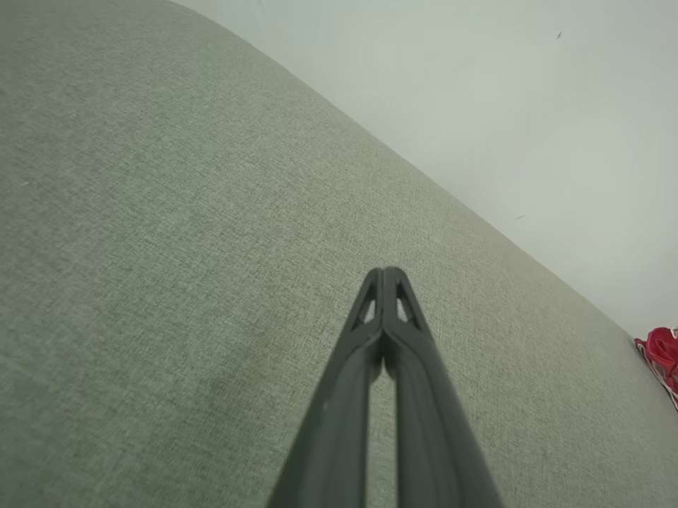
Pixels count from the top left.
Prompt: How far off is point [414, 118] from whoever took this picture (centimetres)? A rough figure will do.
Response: 56 cm

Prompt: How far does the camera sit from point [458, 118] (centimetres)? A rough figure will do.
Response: 55 cm

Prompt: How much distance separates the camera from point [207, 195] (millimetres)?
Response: 199 mm

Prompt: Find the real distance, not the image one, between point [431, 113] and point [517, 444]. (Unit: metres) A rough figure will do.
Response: 0.50 m

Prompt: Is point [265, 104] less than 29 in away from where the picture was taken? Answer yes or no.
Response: Yes

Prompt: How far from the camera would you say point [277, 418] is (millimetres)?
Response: 147 mm

